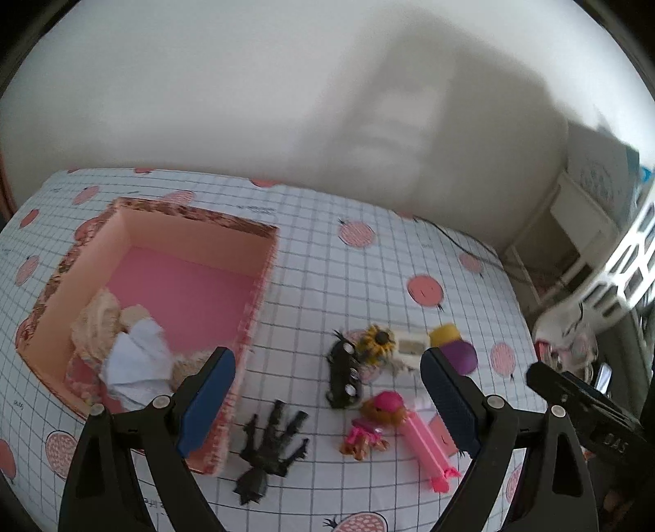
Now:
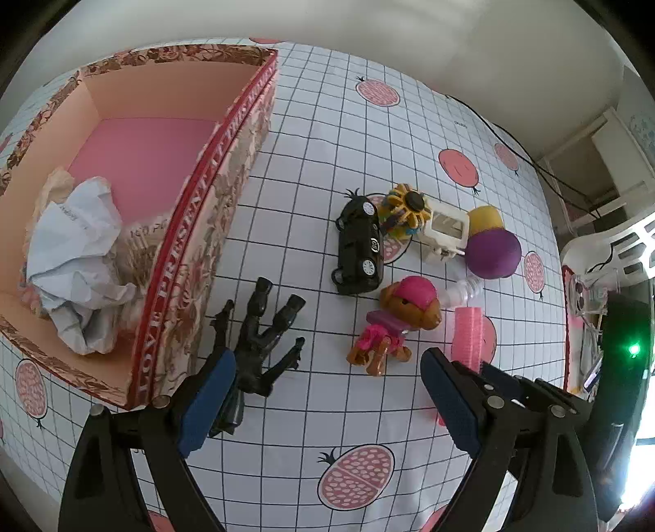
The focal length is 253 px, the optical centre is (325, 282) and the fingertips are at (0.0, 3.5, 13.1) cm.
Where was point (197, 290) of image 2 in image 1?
[234, 407]
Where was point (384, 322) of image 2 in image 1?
[364, 424]
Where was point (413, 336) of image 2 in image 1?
[389, 432]
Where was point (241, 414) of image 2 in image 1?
[264, 489]
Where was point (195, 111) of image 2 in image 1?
[215, 261]
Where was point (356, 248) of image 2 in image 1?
[341, 376]
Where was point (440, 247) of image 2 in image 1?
[406, 366]
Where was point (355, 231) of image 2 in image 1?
[340, 364]
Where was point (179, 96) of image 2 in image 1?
[202, 248]
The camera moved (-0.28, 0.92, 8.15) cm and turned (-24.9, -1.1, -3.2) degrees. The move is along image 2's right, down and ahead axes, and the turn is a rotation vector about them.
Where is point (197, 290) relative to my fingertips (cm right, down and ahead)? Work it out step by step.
Same point in image 1: (234, 407)
Lens distortion: too large to triangulate
Depth by eye ≈ 12.5 cm
Right of the camera ≈ -7.0 cm
Down from the camera ≈ 0.5 cm
From the fingertips = (right, down, depth) - fingertips = (-7.0, 0.5, 12.5) - (0.0, 3.5, 13.1) = (-7.0, -3.0, -0.6) cm
Between the fingers? no
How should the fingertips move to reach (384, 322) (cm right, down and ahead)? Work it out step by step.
Same point in image 1: (364, 424)
Lens distortion: too large to triangulate
Depth by eye ≈ 15.7 cm
Right of the camera = (x - centre x) × depth / focal length = (384 - 325) × 15.7 / 253 = 3.7 cm
Down from the camera = (y - centre y) × depth / focal length = (322 - 282) × 15.7 / 253 = 2.5 cm
From the fingertips = (right, down, depth) - fingertips = (3.7, 2.5, 15.7) - (0.0, 3.5, 13.1) = (3.7, -1.0, 2.6) cm
Between the fingers? no
